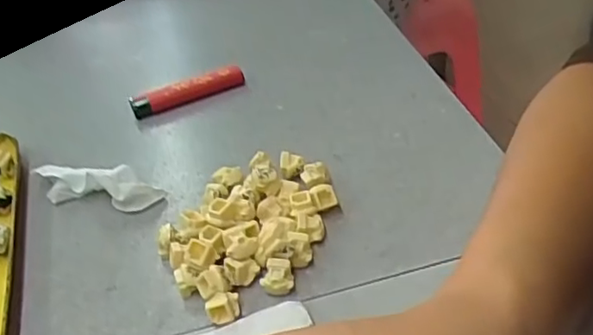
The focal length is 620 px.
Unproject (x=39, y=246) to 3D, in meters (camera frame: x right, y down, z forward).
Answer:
(-0.136, 0.042, 0.327)

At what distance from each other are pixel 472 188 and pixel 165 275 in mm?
165

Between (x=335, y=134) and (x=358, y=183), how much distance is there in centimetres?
4.4

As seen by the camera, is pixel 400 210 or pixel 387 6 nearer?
pixel 400 210

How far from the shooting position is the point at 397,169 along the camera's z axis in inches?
13.71

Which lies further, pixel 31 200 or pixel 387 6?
pixel 387 6

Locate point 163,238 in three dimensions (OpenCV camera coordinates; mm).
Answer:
(-67, 36, 310)

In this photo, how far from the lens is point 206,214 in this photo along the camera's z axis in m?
0.309

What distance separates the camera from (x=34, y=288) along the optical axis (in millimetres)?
307

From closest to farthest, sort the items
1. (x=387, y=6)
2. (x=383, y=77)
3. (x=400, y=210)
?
(x=400, y=210)
(x=383, y=77)
(x=387, y=6)

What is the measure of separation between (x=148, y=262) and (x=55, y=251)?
0.175 ft

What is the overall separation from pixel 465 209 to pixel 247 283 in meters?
0.117

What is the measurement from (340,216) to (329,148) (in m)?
0.060

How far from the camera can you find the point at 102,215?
1.127 feet

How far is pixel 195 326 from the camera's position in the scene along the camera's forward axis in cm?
28.0

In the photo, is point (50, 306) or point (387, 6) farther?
point (387, 6)

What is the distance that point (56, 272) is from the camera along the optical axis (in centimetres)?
31.5

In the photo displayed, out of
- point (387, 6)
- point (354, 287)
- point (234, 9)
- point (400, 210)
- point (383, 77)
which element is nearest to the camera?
point (354, 287)

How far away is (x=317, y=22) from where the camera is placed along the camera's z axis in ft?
1.654

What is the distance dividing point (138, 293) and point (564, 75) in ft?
0.787

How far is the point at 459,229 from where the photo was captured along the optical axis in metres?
0.308

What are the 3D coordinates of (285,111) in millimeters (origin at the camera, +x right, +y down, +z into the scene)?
(-7, -36, 403)

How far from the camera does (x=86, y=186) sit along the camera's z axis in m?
0.347
